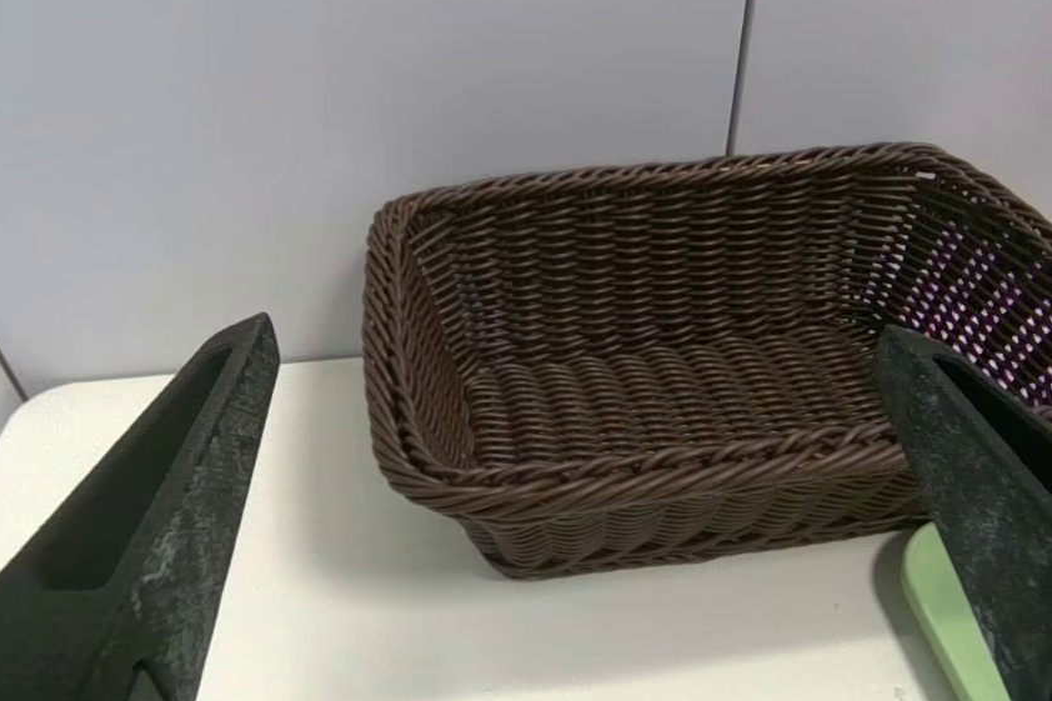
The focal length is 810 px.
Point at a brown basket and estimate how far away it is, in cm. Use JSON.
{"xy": [626, 315], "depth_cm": 43.8}
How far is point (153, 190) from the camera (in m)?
0.398
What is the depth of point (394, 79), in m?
0.370
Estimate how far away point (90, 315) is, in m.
0.442
